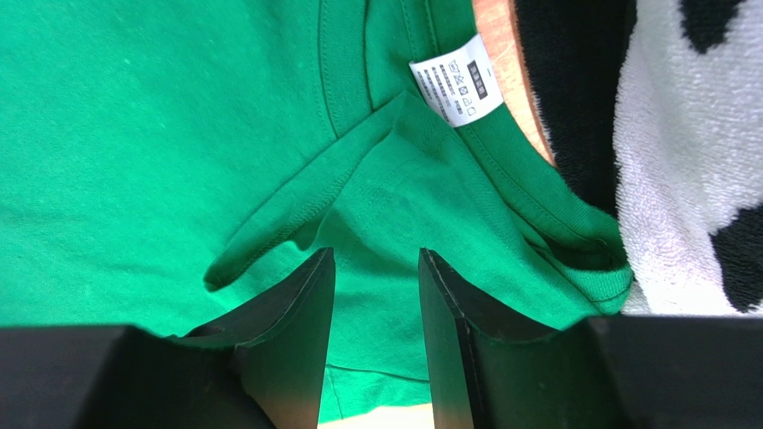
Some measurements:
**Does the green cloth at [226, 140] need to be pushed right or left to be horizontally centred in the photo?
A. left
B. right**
B

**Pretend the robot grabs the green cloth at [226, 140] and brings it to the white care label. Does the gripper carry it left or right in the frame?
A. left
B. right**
B

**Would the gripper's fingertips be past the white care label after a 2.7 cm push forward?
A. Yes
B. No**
B

